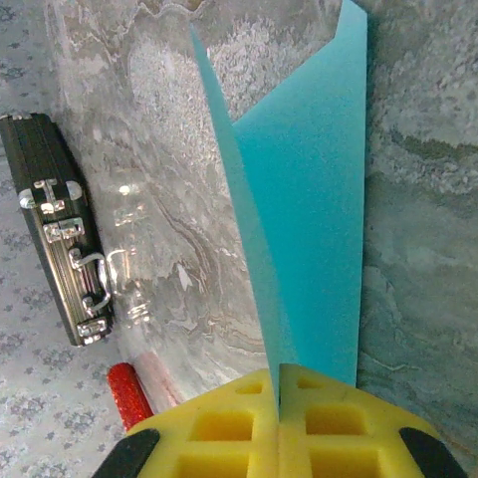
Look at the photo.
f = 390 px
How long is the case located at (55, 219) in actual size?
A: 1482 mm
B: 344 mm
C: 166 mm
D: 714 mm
B
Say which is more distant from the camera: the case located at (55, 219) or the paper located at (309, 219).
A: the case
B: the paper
A
